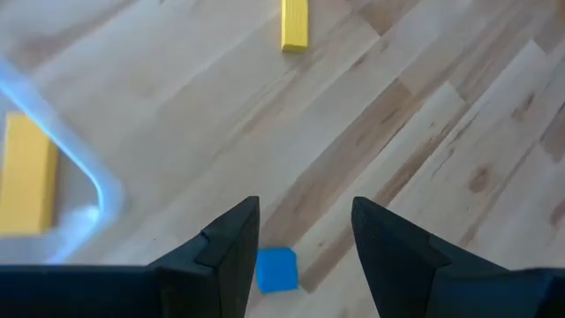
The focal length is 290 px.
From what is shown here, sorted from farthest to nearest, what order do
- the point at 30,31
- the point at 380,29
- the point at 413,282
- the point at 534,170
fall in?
the point at 534,170, the point at 380,29, the point at 30,31, the point at 413,282

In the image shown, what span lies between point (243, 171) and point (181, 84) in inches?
3.93

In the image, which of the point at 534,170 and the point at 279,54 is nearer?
the point at 279,54

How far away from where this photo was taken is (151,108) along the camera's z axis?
0.258 m

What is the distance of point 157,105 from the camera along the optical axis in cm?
25.9

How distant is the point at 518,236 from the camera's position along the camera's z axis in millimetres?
331

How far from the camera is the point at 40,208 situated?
0.702 feet

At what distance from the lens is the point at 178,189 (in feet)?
0.839

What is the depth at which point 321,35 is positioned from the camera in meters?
0.304

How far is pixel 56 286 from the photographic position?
0.113ft

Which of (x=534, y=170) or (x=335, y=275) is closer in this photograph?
(x=335, y=275)

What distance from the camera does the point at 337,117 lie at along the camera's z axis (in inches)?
11.70

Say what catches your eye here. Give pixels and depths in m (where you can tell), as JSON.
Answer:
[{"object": "clear bin", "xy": [93, 180]}, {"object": "blue cube", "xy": [277, 270], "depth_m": 0.239}, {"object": "yellow block", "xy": [26, 172], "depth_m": 0.214}]

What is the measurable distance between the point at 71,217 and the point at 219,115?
0.495 feet

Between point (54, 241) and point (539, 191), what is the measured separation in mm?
513

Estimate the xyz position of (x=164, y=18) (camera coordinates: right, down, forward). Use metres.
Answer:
(-0.114, -0.135, 0.269)

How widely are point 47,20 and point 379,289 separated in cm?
32.7

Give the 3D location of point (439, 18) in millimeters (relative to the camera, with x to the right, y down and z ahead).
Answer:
(187, -173, 341)
